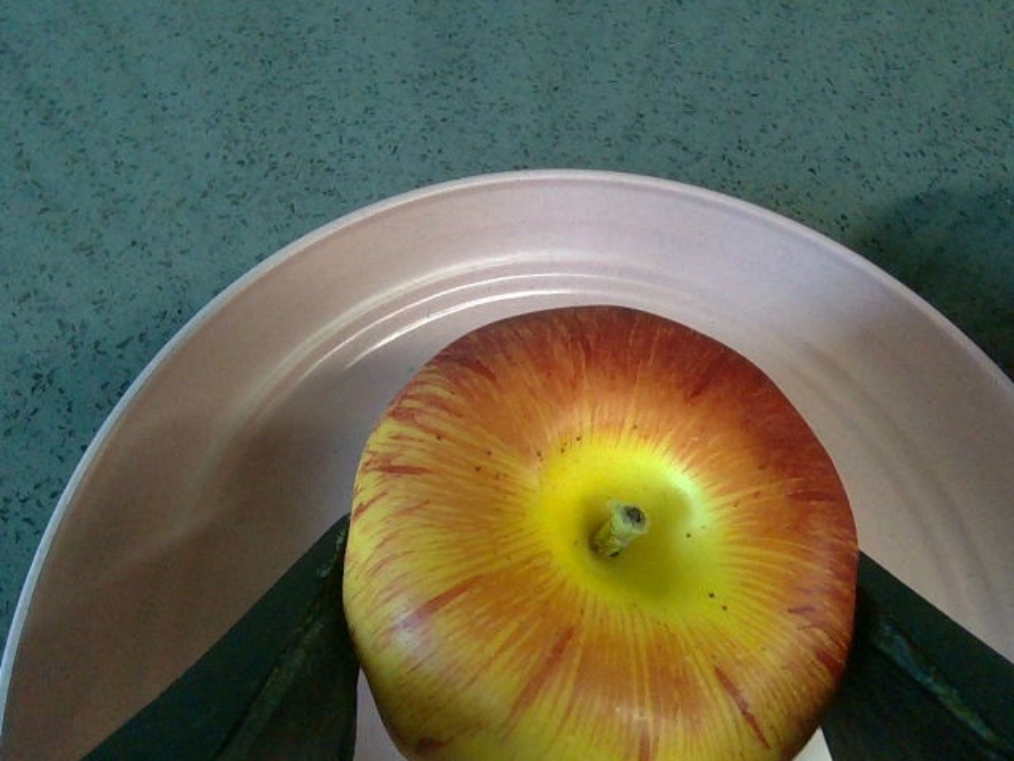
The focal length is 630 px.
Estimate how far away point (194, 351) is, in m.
0.12
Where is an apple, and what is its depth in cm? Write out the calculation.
Position in the image: (604, 555)
Opposite edges: (350, 533), (854, 533)
Span in the image = 854 - 350 = 504 px
Real span ≈ 6.1 cm
Distance = focal length · real span / span in the image = 630 · 6.1 / 504 = 7.6 cm
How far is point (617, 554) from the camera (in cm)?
7.4
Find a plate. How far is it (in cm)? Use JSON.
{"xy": [219, 466], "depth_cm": 12.5}
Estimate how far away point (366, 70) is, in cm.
20.6
